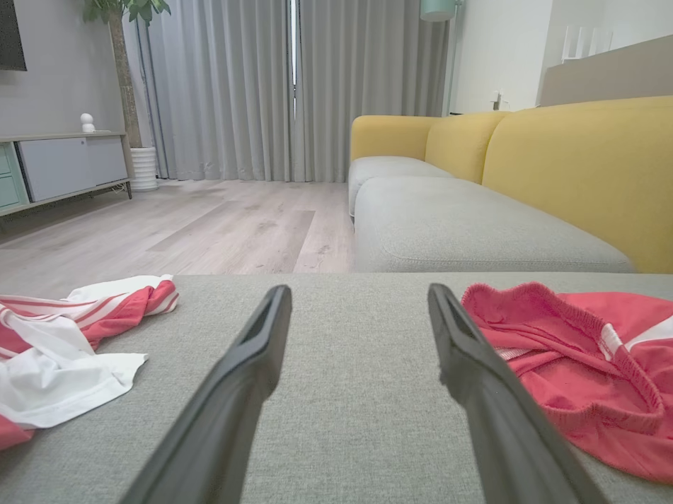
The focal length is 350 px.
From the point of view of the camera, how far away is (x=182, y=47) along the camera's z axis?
345.3cm

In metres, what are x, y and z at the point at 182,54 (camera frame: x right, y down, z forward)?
(-1.491, -1.915, 3.471)

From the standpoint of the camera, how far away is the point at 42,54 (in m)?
2.351

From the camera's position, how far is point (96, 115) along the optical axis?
2.872 metres

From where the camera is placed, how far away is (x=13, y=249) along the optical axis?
1.702 m

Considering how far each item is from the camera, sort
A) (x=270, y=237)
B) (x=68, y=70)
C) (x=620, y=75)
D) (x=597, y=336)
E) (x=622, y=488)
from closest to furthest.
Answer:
(x=622, y=488) < (x=597, y=336) < (x=620, y=75) < (x=270, y=237) < (x=68, y=70)

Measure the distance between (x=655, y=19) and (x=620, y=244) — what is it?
47.65 inches

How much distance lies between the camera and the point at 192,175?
3828 millimetres

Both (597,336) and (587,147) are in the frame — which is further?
(587,147)

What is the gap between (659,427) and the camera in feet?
0.622

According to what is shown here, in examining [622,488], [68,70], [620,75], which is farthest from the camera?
[68,70]

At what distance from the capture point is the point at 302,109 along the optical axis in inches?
142.24

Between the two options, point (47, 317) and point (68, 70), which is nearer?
point (47, 317)

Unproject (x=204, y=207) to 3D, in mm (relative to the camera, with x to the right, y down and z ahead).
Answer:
(-948, -321, 2576)

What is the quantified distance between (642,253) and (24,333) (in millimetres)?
1019

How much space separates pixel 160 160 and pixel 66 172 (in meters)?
1.737

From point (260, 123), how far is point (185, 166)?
93.6 cm

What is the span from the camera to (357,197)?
1531 millimetres

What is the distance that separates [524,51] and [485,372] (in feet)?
7.766

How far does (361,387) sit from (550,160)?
1145 millimetres

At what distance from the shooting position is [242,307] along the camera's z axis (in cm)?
39.6

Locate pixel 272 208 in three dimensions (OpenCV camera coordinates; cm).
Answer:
(-45.9, -31.2, 256.7)

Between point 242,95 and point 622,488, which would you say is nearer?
point 622,488
